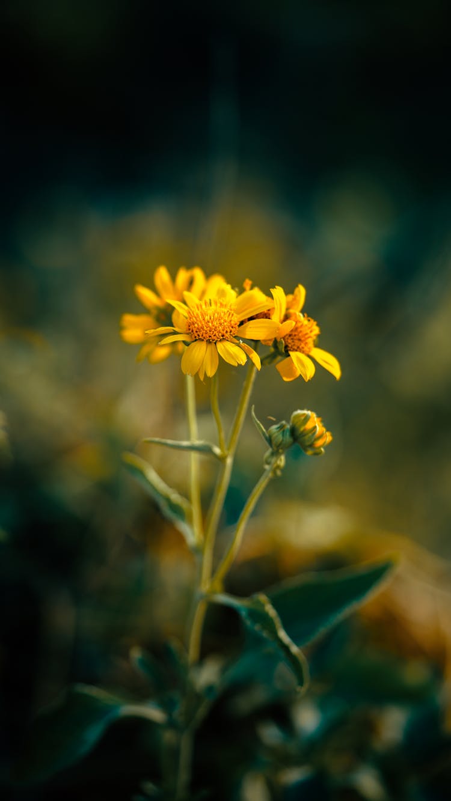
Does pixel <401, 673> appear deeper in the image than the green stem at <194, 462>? Yes.
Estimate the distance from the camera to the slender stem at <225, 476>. Approximately 25.0 centimetres.
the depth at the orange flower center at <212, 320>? Approximately 23.6 centimetres.
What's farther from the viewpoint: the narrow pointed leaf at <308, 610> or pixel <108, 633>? Pixel <108, 633>.
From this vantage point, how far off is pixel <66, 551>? Approximately 38.3 centimetres.
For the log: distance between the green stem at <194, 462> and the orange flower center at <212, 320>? Approximately 5.4 centimetres.
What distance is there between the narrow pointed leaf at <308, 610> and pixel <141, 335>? Approximately 11.3 centimetres.
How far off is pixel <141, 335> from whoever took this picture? Approximately 27.0 centimetres.
